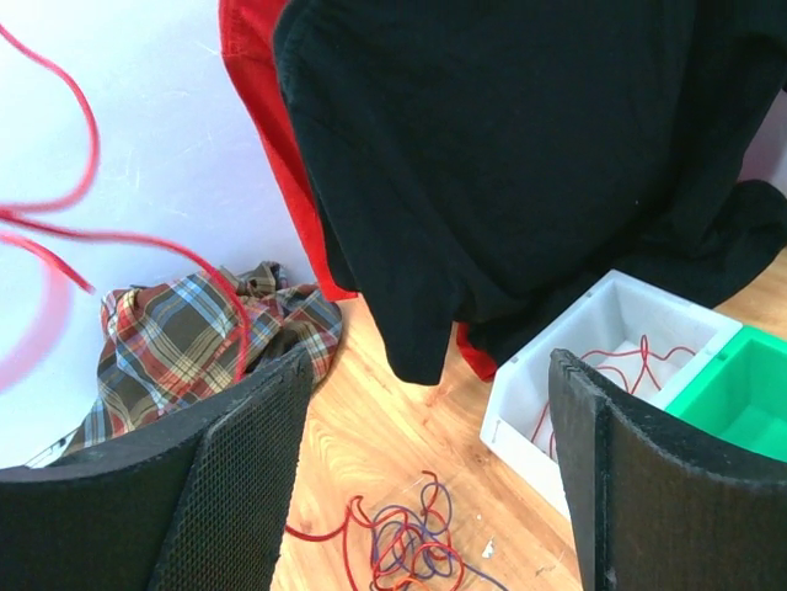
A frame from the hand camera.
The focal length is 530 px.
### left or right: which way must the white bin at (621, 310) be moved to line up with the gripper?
Left

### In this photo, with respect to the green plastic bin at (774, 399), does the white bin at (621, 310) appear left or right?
Left

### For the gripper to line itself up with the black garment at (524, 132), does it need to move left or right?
Right

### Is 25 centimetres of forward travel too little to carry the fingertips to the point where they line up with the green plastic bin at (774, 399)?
No

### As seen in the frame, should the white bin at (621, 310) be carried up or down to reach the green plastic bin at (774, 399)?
Down

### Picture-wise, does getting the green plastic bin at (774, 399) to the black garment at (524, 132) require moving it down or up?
Up

